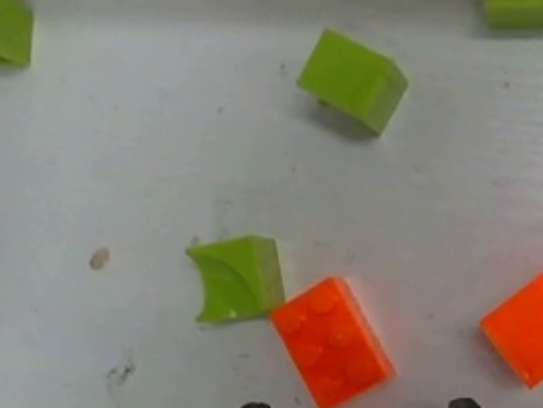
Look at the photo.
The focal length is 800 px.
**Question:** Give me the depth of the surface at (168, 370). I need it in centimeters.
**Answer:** ~18.2 cm

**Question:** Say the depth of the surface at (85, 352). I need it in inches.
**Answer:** ~7.5 in

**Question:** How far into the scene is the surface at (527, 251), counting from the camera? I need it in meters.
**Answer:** ~0.157 m

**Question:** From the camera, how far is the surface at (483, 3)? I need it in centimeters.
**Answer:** ~16.7 cm

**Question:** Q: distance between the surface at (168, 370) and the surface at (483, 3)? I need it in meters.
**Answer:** ~0.105 m

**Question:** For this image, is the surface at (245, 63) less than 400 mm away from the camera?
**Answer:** yes

